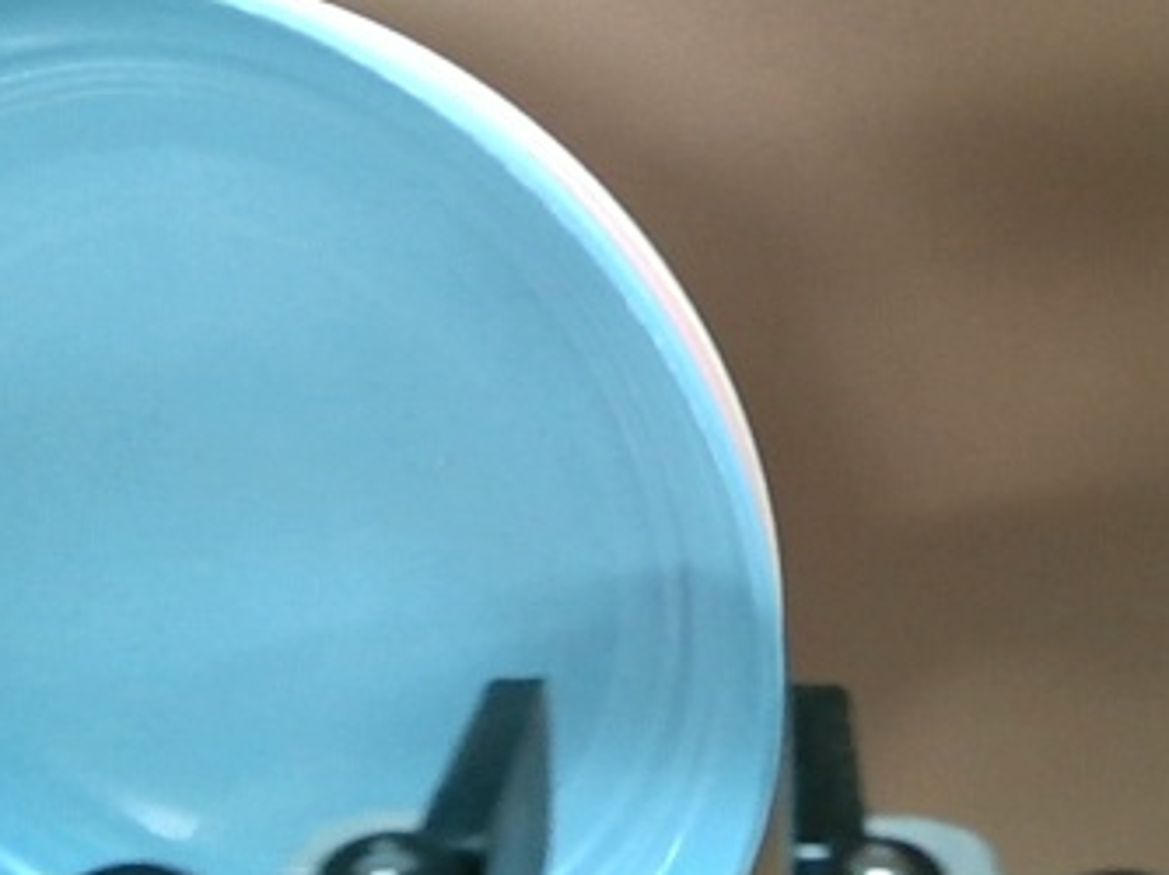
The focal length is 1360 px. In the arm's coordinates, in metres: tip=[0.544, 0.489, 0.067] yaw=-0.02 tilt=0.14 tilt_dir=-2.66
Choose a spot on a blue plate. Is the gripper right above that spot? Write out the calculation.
Blue plate: pixel (159, 393)
Where the gripper would land: (722, 614)
Error right in the image ≈ -0.101 m
Error up in the image ≈ 0.027 m
Image right, in the arm's axes = (cos(yaw), sin(yaw)) = (cos(-0.02), sin(-0.02)) = (1.000, -0.020)
Image up, in the arm's axes = (-sin(yaw), cos(yaw)) = (0.020, 1.000)
Move = error right × image right + error up × image up = -0.101 × (1.000, -0.020) + 0.027 × (0.020, 1.000) = (-0.100, 0.029) m
Target = tip + move = (0.544, 0.489) + (-0.100, 0.029) = (0.444, 0.518) m
Length of the move = √((-0.100)² + 0.029²) = 0.104 m
Lined up (within 0.02 m)? 0.104 ≥ 0.02, so no
